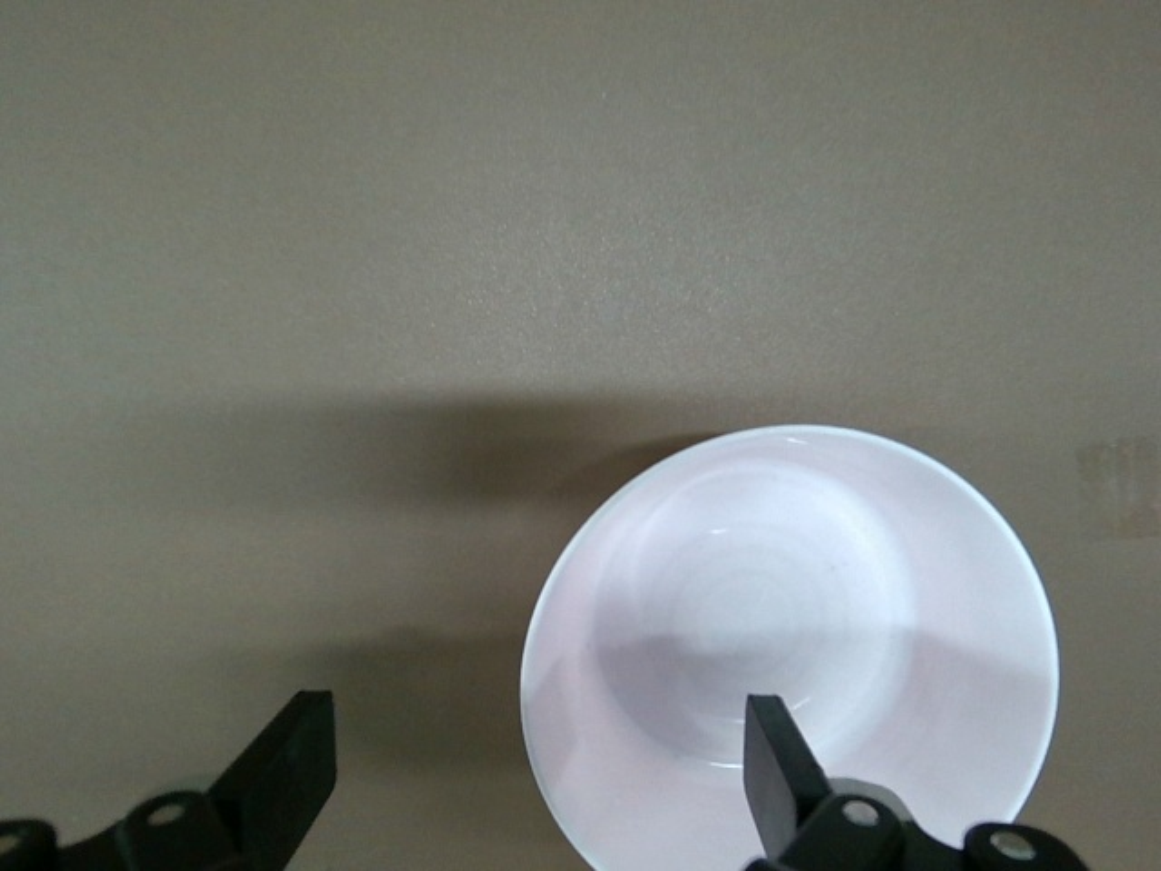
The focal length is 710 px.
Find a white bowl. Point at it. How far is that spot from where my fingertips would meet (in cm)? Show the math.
Where the fingertips would meet: at (542, 709), depth: about 16.4 cm
White bowl: at (820, 567), depth: about 19.2 cm
Forward = object depth - fingertip depth = 19.2 - 16.4 = 2.8 cm
Right of the fingertips: about 7.5 cm
Down from the fingertips: about -2.8 cm
Total distance = sqrt(forward^2 + right^2 + down^2) = sqrt(2.8^2 + 7.5^2 + (-2.8)^2) = 8.5 cm
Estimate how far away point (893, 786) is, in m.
0.181
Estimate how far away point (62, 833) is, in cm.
20.1
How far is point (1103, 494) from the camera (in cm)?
19.0
